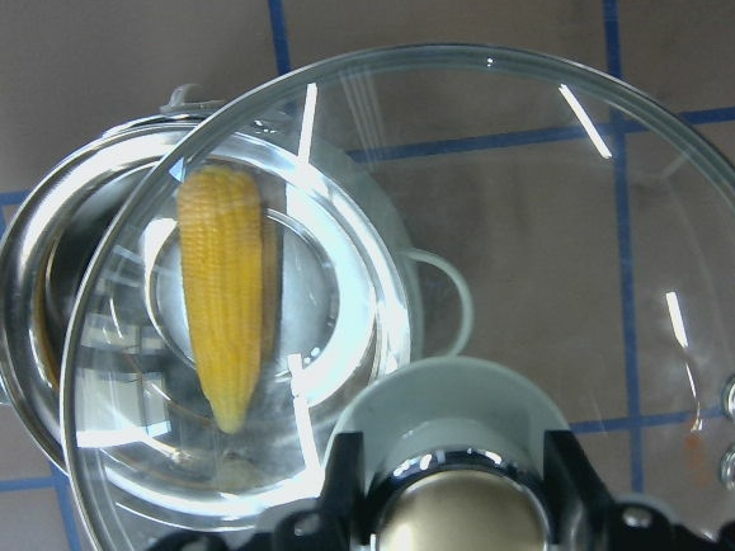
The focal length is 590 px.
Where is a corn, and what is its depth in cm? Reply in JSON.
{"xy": [218, 196], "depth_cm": 31.0}
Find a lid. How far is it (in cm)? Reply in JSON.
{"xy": [627, 277], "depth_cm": 45.5}
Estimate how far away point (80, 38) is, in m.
0.436
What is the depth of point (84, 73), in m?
0.440
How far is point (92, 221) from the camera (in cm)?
36.4
